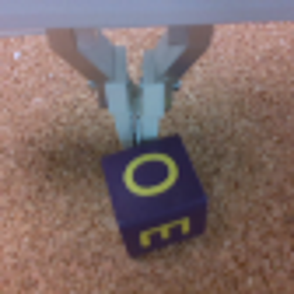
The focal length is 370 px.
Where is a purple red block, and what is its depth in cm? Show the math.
Position in the image: (152, 194)
Edges: (113, 209), (194, 179)
Size in pixels = sqrt((194 - 113)^2 + (209 - 179)^2) = 86 px
Real size: about 3.3 cm
Depth = focal length * real size / size in pixels = 370 * 3.3 / 86 = 14.2 cm
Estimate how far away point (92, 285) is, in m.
0.153
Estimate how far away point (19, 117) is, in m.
0.214
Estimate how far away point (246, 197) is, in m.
0.170
